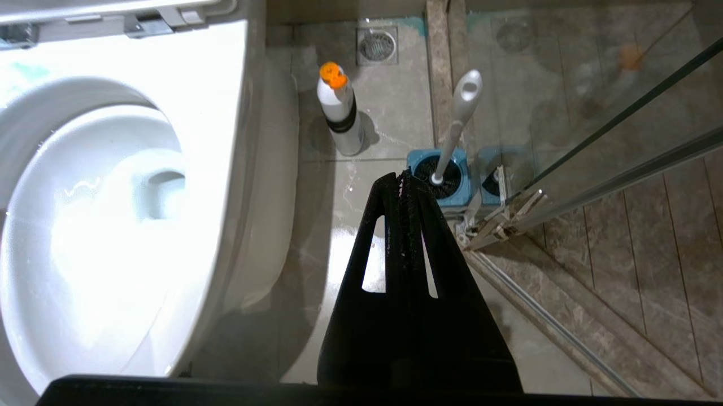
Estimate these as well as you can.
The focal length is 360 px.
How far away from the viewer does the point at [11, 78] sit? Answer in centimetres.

42.4 centimetres

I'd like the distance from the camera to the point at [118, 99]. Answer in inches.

18.3 inches

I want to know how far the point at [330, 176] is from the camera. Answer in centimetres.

79.1 centimetres

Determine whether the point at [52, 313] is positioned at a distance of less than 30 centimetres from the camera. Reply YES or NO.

NO

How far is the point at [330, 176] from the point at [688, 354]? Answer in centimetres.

73.7 centimetres

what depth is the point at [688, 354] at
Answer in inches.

24.5 inches

